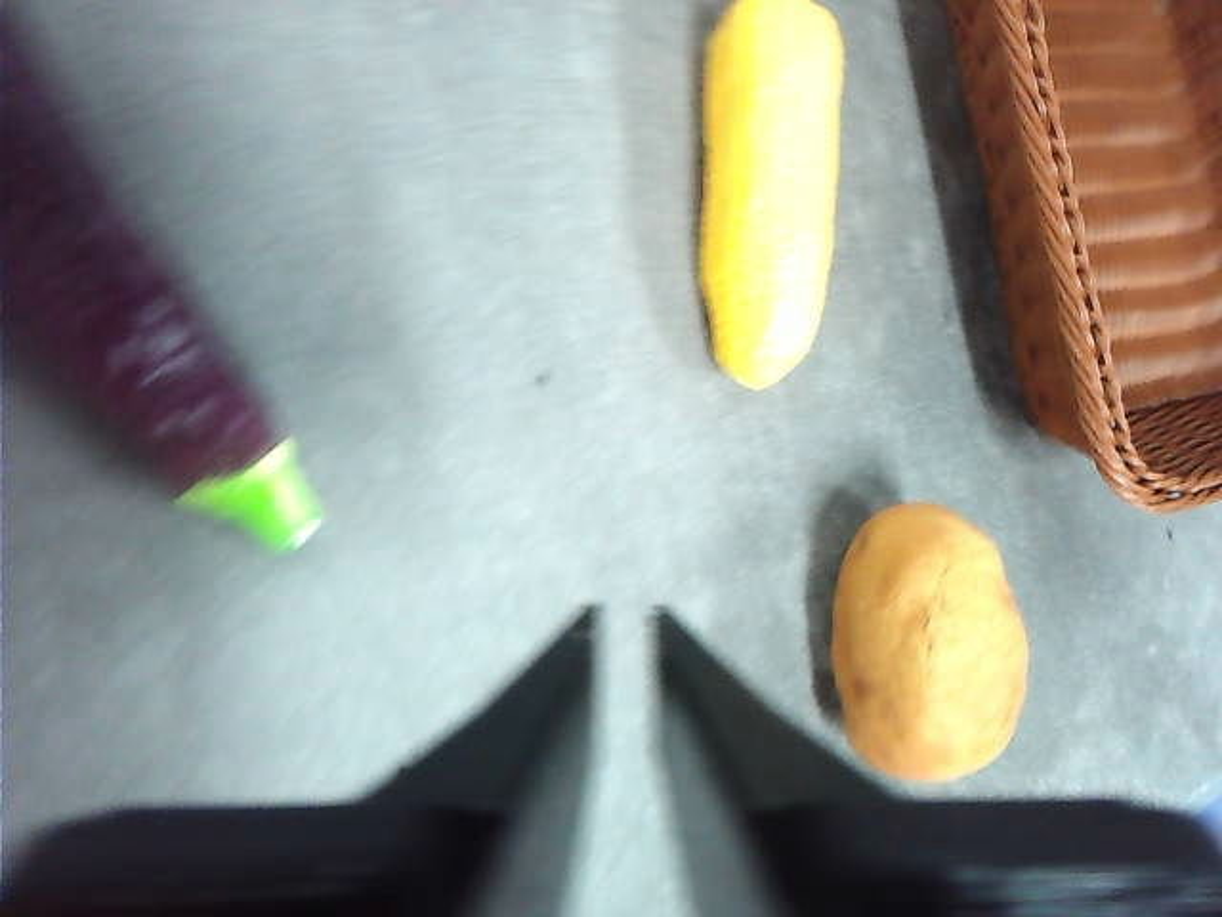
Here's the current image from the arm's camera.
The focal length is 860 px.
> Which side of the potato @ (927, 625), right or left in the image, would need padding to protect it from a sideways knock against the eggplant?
left
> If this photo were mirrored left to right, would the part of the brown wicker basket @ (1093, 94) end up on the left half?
yes
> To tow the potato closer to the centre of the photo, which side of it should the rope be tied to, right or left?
left
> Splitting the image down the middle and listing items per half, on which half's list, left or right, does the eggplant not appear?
right
